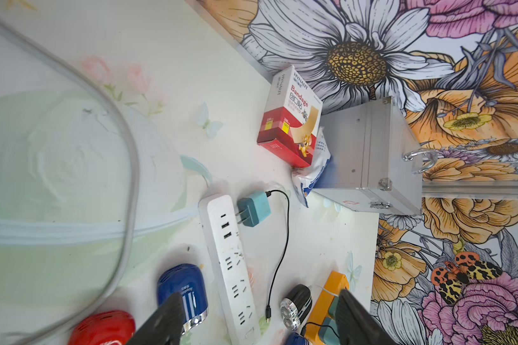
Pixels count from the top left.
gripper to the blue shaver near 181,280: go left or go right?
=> Left
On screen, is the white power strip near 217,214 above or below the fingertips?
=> Above
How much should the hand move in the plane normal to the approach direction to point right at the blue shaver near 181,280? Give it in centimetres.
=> Left by 9.3 centimetres, down by 11.5 centimetres
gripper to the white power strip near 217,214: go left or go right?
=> Left
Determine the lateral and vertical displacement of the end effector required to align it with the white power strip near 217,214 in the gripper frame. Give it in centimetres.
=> Left by 6.0 centimetres, down by 7.3 centimetres
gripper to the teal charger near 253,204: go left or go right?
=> Left
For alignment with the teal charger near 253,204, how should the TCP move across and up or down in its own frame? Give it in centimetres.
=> Left by 1.4 centimetres, down by 8.5 centimetres
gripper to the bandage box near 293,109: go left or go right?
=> Right
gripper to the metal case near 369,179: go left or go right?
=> Right
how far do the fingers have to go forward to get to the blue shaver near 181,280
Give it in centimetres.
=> 11.0 centimetres
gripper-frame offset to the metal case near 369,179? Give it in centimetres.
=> Right by 18.2 centimetres, down by 7.0 centimetres, forward by 26.4 centimetres
